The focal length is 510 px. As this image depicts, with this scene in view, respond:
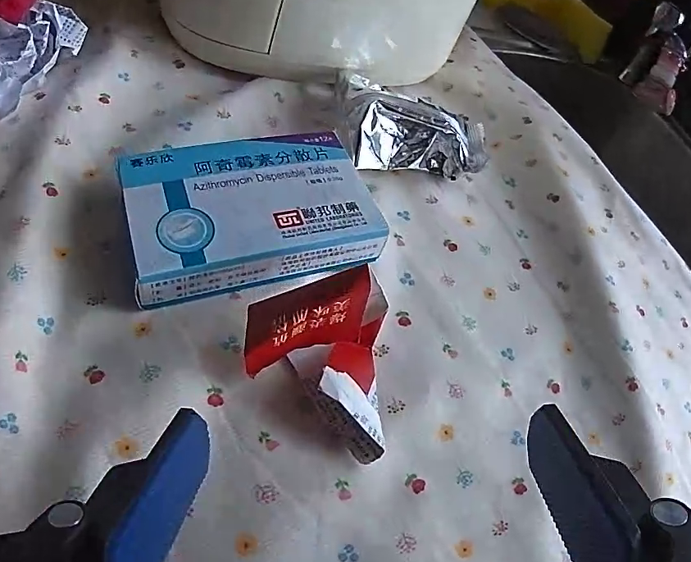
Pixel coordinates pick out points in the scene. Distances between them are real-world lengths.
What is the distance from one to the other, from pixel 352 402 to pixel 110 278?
4.13 inches

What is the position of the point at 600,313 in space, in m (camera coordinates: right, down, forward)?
(0.134, 0.017, 0.242)

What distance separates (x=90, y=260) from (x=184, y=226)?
1.79 inches

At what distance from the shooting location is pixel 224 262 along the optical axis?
7.04 inches

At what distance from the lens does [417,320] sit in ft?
0.714

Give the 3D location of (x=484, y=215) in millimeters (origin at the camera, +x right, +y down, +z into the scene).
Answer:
(78, -37, 276)

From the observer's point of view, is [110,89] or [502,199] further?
[502,199]

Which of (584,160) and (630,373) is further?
(584,160)

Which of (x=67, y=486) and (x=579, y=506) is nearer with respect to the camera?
(x=579, y=506)

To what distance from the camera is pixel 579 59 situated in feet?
1.726

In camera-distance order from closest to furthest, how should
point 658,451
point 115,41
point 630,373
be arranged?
point 658,451 < point 630,373 < point 115,41

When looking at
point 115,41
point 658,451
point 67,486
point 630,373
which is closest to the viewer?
point 67,486

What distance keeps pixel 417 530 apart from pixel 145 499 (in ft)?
0.379

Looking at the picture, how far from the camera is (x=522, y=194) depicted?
292mm

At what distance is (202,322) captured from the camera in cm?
18.5

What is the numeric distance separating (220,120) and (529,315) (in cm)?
18.7

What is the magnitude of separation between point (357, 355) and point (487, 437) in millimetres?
64

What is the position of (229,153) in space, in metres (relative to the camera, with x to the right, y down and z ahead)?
(-0.050, -0.055, 0.209)

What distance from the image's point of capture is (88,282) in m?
0.180

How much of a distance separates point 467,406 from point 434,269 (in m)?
0.070

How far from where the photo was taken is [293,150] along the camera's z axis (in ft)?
0.720

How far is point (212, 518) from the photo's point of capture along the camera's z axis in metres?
0.146

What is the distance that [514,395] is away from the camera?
0.687 ft
